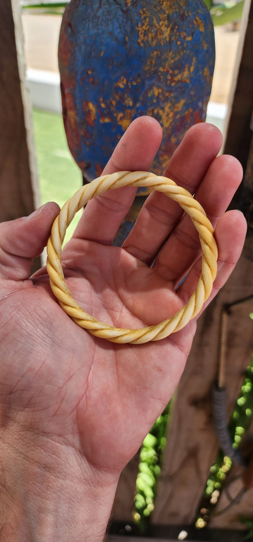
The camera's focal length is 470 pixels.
Would the twisted ivory bangle make it through a 0.039 metres-wide passage? Return JSON.
Answer: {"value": false}
Depth to the twisted ivory bangle, please. Give it in m. Return JSON.
Answer: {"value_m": 0.226}
